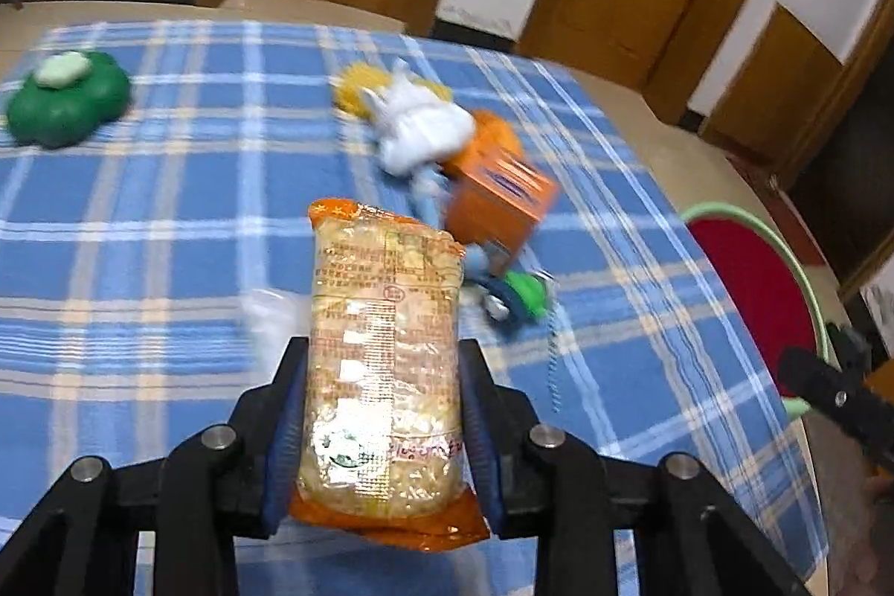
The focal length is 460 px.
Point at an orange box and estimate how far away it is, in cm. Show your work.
Pixel: (500, 202)
Edge pixels: (454, 182), (531, 232)
Size in pixels = sqrt((531 - 454)**2 + (232 - 182)**2) = 92 px
True size ~ 4.5 cm
Depth = focal length * true size / size in pixels = 460 * 4.5 / 92 = 22.5 cm
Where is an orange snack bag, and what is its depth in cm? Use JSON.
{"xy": [380, 457], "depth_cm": 9.0}
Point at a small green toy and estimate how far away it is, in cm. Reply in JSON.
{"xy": [74, 91], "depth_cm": 22.9}
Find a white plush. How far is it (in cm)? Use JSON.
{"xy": [417, 129], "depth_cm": 25.9}
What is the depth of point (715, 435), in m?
0.196
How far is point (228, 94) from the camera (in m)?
0.300
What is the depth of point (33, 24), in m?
1.340
